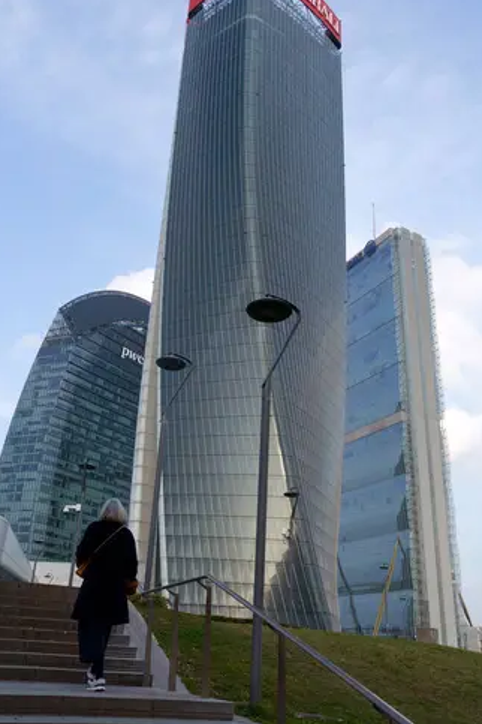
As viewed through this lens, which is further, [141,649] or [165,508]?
[165,508]

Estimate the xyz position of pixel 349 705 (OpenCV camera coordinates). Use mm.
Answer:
(1506, 4760, 9108)

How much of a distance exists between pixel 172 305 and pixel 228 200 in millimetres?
9189

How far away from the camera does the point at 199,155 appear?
55104mm

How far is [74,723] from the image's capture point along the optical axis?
4.92 m

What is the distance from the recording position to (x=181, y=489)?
4526 centimetres

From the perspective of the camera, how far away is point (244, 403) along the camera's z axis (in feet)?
154

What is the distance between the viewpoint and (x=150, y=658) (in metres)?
8.09

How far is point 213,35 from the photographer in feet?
209

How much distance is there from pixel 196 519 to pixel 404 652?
97.4 ft

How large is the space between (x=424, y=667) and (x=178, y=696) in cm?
927

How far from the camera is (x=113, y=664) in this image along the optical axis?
324 inches

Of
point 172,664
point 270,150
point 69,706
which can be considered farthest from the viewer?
point 270,150

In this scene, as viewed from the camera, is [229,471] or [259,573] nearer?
[259,573]

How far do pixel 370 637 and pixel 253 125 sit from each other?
45125mm

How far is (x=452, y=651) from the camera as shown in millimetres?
18835

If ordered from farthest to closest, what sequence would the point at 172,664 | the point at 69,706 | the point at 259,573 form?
the point at 259,573, the point at 172,664, the point at 69,706

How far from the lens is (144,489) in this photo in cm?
4815

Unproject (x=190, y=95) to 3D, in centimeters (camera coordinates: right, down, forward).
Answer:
(-456, -2416, 6000)

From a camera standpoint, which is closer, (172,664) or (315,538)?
(172,664)

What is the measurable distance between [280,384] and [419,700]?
3543 cm

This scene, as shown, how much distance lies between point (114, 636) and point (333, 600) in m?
39.0

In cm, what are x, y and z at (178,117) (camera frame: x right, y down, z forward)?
(-563, -2206, 5975)
